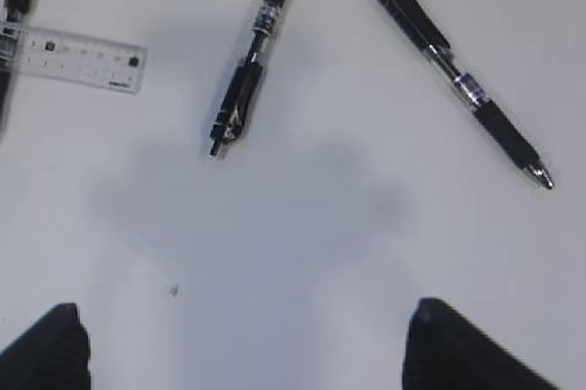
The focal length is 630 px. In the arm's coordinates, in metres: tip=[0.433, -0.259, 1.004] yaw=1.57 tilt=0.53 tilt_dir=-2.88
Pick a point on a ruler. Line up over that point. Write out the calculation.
Ruler: pixel (78, 54)
Spot straight below the gripper: (297, 267)
Error right in the picture ≈ -0.128 m
Error up in the picture ≈ 0.125 m
Picture right, in the arm's axes = (cos(yaw), sin(yaw)) = (cos(1.57), sin(1.57)) = (0.001, 1.000)
Picture up, in the arm's axes = (-sin(yaw), cos(yaw)) = (-1.000, 0.001)
Move = error right * picture right + error up * picture up = -0.128 * (0.001, 1.000) + 0.125 * (-1.000, 0.001) = (-0.125, -0.128) m
Target = tip + move = (0.433, -0.259) + (-0.125, -0.128) = (0.308, -0.387) m
Distance to move = sqrt((-0.125)^2 + (-0.128)^2) = 0.179 m
Lined up before moving (within 0.02 m)? 0.179 >= 0.02, so no
